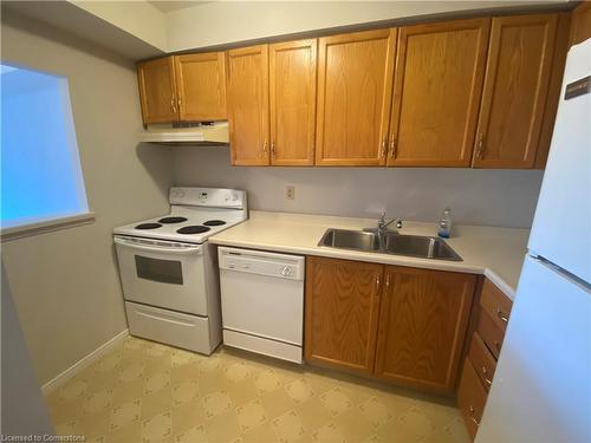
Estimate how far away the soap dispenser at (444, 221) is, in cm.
176.7
